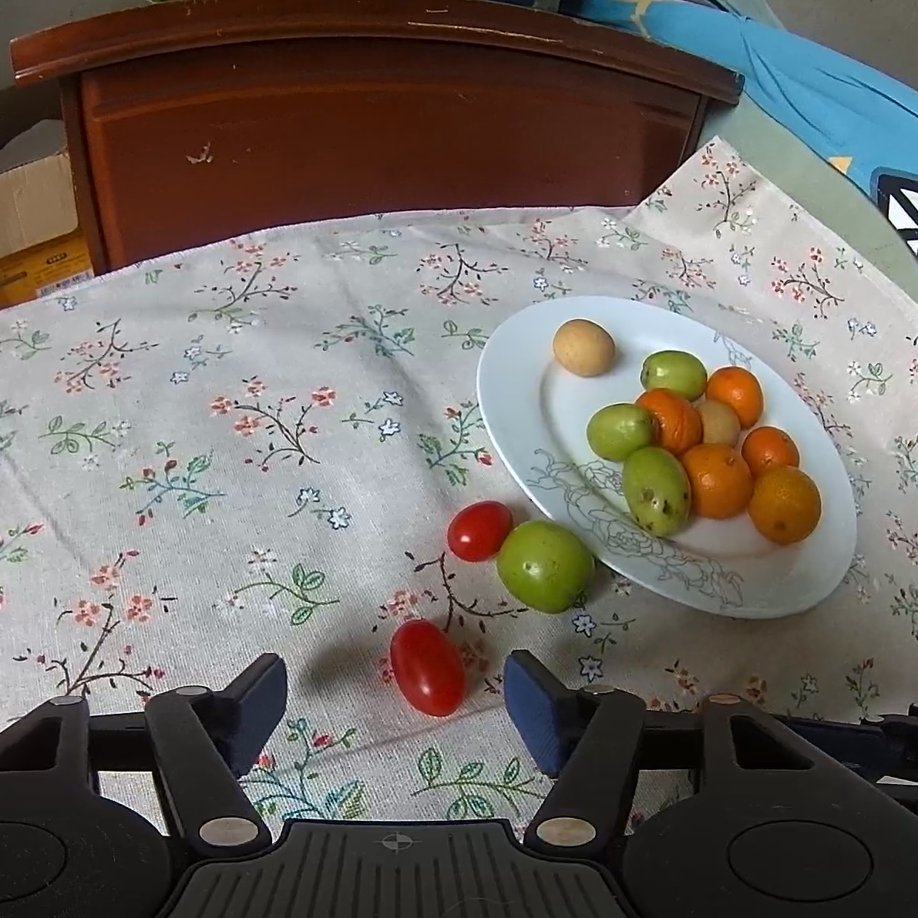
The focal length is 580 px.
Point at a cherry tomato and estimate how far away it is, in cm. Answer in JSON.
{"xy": [427, 666], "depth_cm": 16.7}
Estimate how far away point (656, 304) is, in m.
0.328
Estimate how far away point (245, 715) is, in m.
0.120
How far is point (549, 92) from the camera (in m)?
0.292
